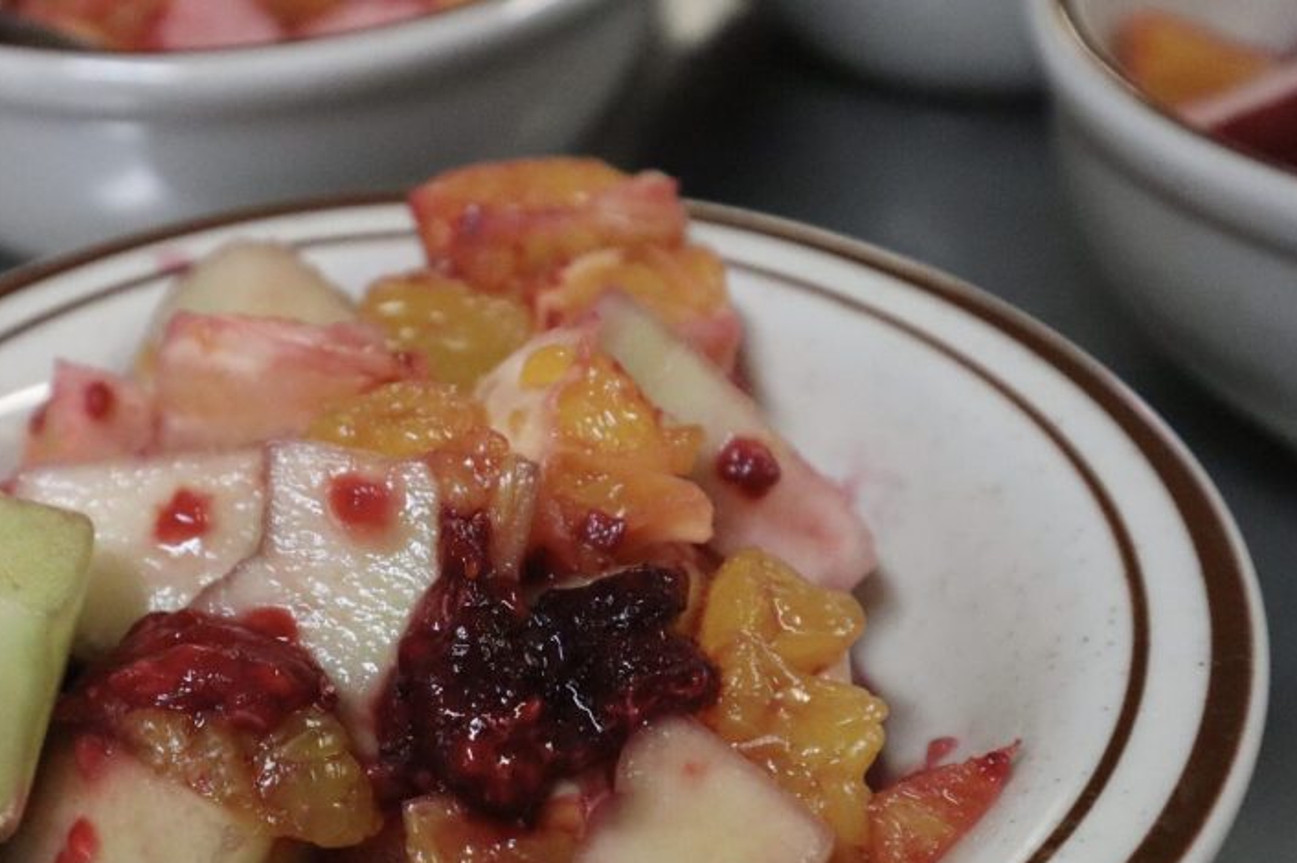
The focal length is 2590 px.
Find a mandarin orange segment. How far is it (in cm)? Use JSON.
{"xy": [537, 219], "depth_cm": 30.9}
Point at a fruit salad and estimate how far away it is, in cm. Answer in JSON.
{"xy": [395, 628], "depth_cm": 26.2}
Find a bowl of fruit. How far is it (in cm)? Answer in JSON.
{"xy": [449, 700], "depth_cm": 25.3}
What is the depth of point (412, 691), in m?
0.257
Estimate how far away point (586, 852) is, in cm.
25.0
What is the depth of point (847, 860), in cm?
25.3
